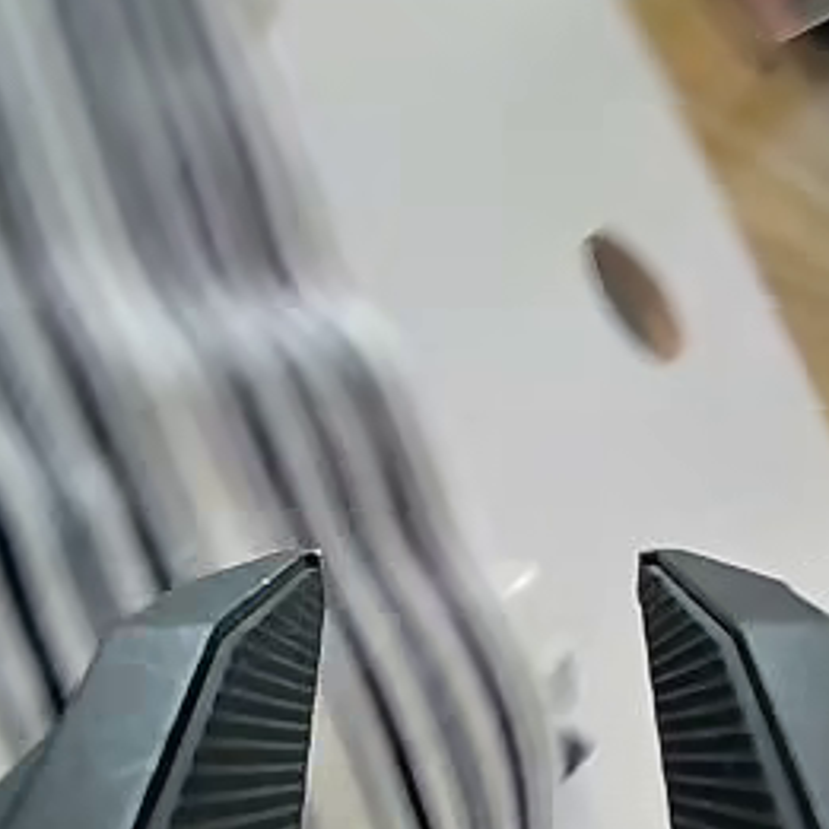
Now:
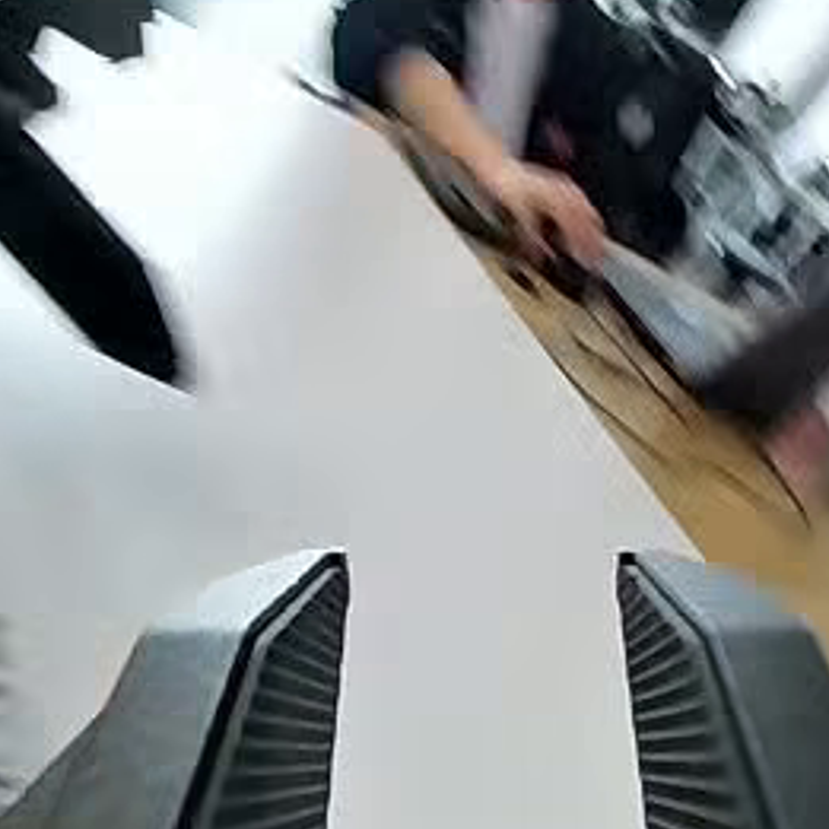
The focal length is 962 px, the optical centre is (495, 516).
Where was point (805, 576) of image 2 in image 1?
[758, 108]
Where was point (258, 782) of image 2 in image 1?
on the gripper
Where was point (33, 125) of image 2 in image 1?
out of view
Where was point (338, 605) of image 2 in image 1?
on the gripper
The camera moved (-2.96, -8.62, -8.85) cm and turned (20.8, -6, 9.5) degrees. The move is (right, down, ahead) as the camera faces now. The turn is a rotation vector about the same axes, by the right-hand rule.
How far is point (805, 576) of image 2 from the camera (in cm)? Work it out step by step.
In image 1: (758, 108)
Lens distortion: small
With the camera's turn undone = (758, 108) rotated by (-20.8, 6, -9.5) degrees = (802, 429)
Parallax in y = 429 − 576 = -147 px
Pixels from centre = 429 − 516 = -87 px
Depth = (focal length × move down − pixels from centre × move ahead) / parallax = (962 × (-8.62) − (-87) × (-8.85)) / (-147) = (-8292.44 − 769.95) / (-147) = -9062.39 / (-147) = 61.6 cm
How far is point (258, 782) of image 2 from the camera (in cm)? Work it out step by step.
In image 1: it moves with the camera, so can't triangulate
Depth by eye ≈ 7.0 cm
